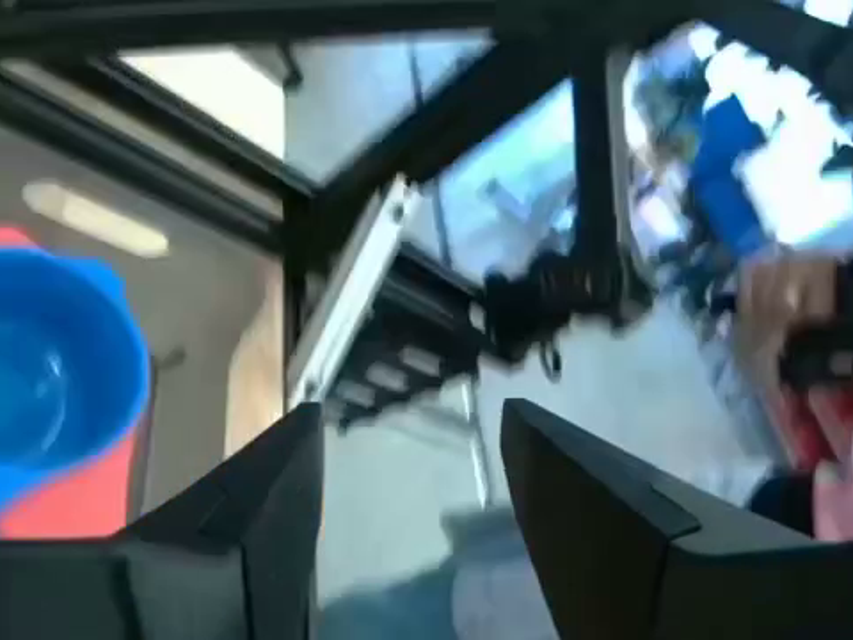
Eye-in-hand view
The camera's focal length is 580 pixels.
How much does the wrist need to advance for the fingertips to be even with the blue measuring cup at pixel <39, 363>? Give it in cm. 10
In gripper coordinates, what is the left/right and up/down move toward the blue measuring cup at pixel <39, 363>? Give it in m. left by 0.13, then down by 0.03
